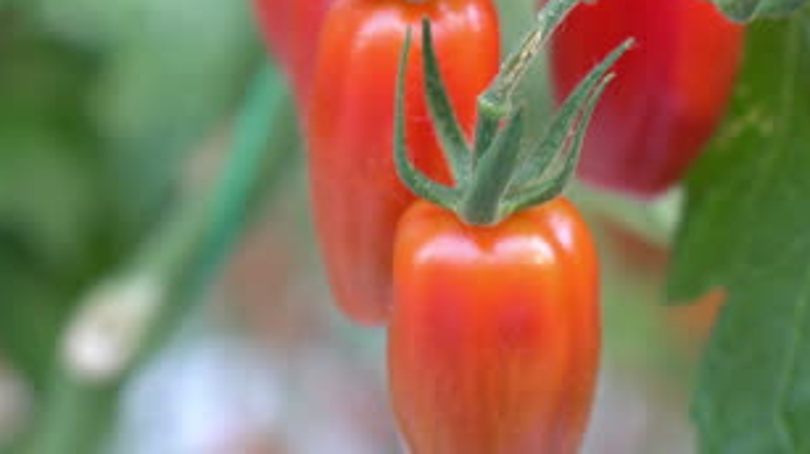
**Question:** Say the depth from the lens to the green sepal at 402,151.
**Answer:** Relative to the camera, the green sepal at 402,151 sits at a depth of 29.1 centimetres.

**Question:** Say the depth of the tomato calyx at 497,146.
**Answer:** Relative to the camera, the tomato calyx at 497,146 sits at a depth of 28.4 centimetres.

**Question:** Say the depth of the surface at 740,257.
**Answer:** Relative to the camera, the surface at 740,257 sits at a depth of 35.2 centimetres.

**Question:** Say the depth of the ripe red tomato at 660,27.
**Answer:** Relative to the camera, the ripe red tomato at 660,27 sits at a depth of 33.2 centimetres.

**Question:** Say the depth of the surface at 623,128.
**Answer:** Relative to the camera, the surface at 623,128 sits at a depth of 34.0 centimetres.

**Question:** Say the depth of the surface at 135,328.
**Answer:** Relative to the camera, the surface at 135,328 sits at a depth of 43.4 centimetres.

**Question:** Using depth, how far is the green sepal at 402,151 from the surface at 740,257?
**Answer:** In the real scene, the green sepal at 402,151 and the surface at 740,257 are separated by 7.5 centimetres, point to point.

